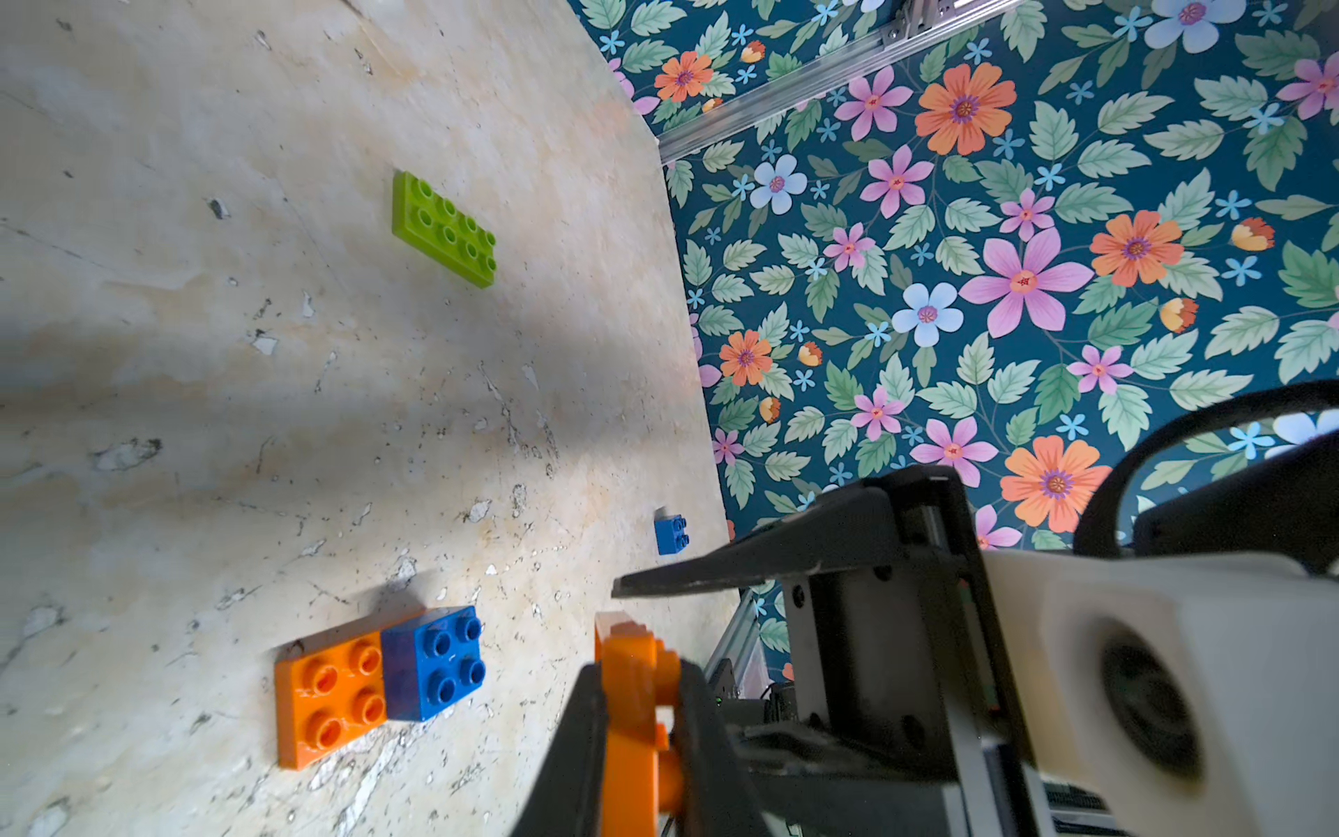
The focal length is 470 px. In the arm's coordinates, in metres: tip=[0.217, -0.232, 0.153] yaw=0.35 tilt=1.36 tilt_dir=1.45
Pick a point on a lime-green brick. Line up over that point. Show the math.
Lime-green brick: at (443, 229)
Spot straight below the gripper: (646, 685)
Gap right in the image ≈ -0.003 m
Gap up in the image ≈ 0.209 m
Image right, in the arm's axes = (cos(yaw), sin(yaw)) = (cos(0.35), sin(0.35)) = (0.939, 0.343)
Image up, in the arm's axes = (-sin(yaw), cos(yaw)) = (-0.343, 0.939)
Move = gap right * image right + gap up * image up = -0.003 * (0.939, 0.343) + 0.209 * (-0.343, 0.939) = (-0.075, 0.195) m
Goal = tip + move = (0.217, -0.232) + (-0.075, 0.195) = (0.142, -0.037) m
Distance to move = sqrt((-0.075)^2 + 0.195^2) = 0.209 m
Lined up to begin with (within 0.02 m)? 0.209 >= 0.02, so no
